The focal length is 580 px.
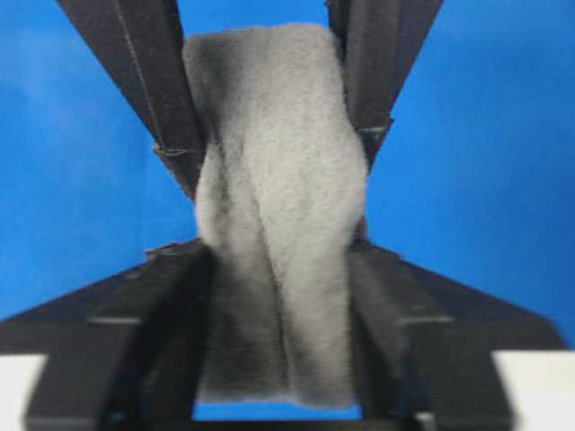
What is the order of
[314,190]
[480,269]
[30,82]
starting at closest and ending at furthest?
[314,190] → [480,269] → [30,82]

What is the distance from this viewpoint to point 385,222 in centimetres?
32.8

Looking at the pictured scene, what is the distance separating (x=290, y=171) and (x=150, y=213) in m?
0.220

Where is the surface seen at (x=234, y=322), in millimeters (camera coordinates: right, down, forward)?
(-13, 26, 153)

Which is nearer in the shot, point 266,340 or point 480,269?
point 266,340

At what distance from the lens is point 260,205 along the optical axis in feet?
0.482

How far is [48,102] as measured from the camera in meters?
0.388

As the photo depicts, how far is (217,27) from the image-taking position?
0.397 metres

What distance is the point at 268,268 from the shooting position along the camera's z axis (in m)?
0.152

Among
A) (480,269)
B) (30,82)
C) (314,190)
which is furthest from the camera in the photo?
(30,82)

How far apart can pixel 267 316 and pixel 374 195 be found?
0.640 feet

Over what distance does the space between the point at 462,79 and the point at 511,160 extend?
6.1cm

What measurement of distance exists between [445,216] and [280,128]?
0.203m

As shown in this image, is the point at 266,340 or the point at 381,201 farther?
the point at 381,201

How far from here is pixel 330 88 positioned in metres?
0.147

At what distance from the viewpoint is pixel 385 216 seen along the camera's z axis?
1.079 ft

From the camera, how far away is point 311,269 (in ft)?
0.479

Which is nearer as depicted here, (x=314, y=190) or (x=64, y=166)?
(x=314, y=190)

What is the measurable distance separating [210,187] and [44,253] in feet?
0.767

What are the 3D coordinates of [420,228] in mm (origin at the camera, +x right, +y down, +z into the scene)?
(75, 3, 324)

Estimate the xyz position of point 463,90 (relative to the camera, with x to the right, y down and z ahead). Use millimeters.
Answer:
(109, -81, 355)

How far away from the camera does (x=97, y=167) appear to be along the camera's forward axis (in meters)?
0.364

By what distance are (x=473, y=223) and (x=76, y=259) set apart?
0.745ft
